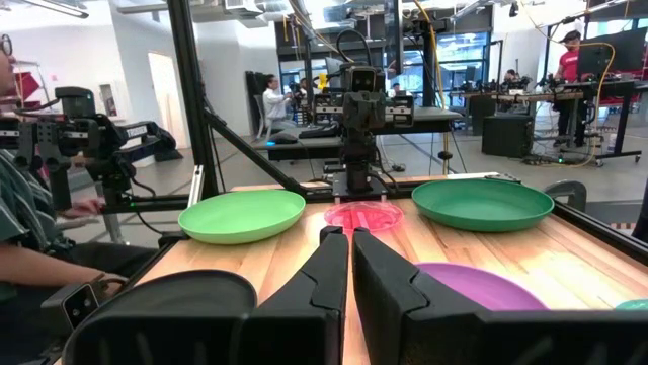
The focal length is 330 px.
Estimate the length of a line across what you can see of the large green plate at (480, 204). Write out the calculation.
Actual size ≈ 23.4 cm
Edges: (416, 205), (553, 205)
Apparent size = 553 - 416 = 137 px
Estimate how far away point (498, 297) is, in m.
0.371
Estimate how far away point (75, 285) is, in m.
0.390
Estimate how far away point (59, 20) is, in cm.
447.2
